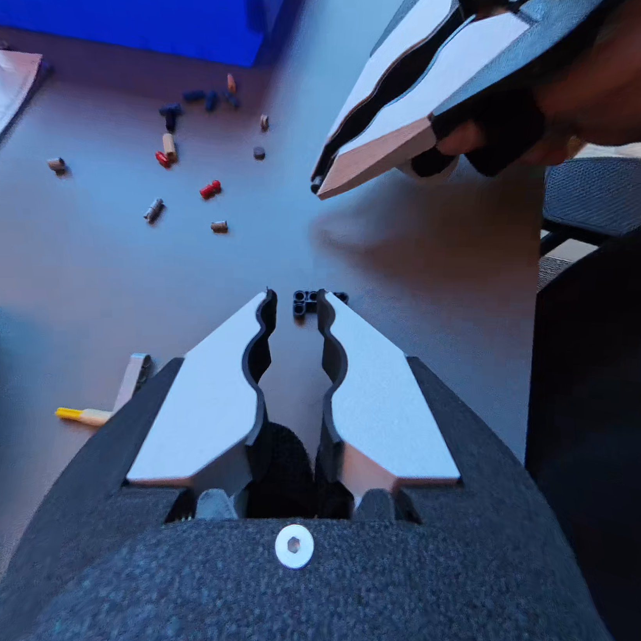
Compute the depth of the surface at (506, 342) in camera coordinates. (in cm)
18.4 cm
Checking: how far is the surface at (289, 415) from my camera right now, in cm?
16.3 cm
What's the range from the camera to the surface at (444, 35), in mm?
149 mm
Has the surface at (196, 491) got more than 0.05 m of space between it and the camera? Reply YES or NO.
YES
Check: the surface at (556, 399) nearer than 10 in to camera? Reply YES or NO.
YES
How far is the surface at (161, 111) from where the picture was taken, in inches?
8.7 in
